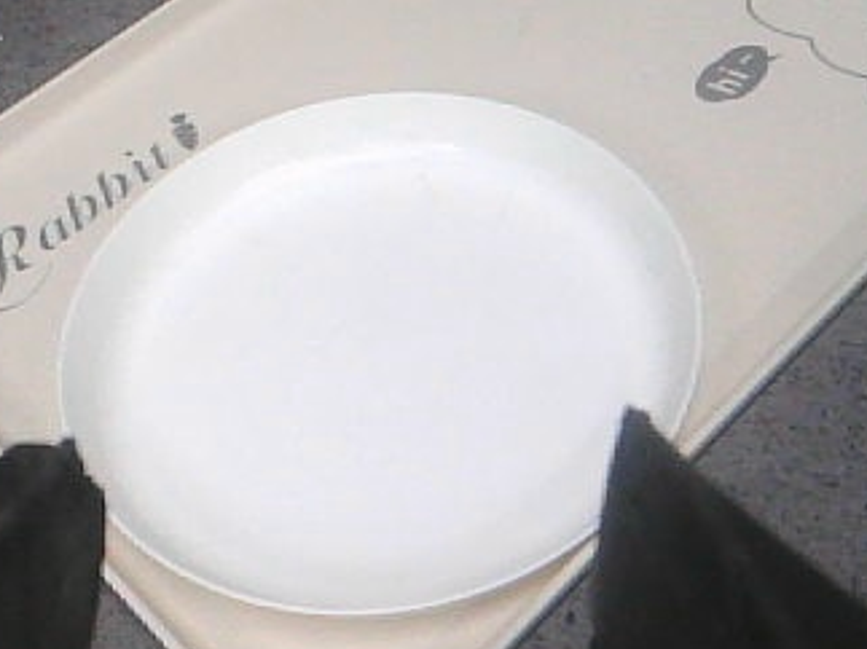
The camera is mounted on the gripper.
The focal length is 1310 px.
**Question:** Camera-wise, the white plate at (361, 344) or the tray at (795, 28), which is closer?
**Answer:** Comparing how far the white plate at (361, 344) and the tray at (795, 28) are from the camera, the nearer is the white plate.

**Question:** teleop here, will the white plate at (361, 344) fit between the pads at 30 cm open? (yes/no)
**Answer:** yes

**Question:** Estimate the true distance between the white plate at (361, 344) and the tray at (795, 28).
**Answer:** Between the white plate at (361, 344) and the tray at (795, 28), the distance is 0.195 m.

